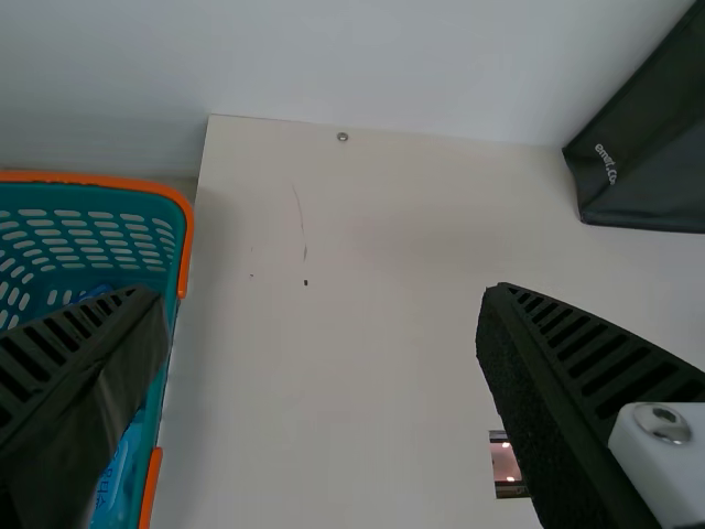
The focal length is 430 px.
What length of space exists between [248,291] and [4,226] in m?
0.28

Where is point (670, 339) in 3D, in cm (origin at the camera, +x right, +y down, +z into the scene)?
(38.2, 9.9, 51.2)

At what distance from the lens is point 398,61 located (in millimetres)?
482

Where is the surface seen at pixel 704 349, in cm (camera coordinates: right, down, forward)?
(42.3, 11.1, 51.2)

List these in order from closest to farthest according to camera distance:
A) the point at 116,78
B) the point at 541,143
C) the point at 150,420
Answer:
1. the point at 150,420
2. the point at 116,78
3. the point at 541,143

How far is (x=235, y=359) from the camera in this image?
0.42 metres

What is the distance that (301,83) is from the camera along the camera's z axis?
50.6 centimetres

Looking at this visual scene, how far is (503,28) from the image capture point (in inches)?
17.65

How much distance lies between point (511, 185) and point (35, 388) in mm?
579

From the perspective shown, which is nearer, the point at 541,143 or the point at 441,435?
the point at 441,435

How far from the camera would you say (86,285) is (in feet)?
1.86

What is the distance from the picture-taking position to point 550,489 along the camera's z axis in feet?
0.24

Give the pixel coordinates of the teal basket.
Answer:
[94,190]

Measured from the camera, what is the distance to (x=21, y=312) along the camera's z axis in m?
0.53

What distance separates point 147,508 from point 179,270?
187 mm

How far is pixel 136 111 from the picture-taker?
21.06 inches

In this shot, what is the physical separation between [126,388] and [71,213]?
46.3cm

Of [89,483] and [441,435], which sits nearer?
[89,483]
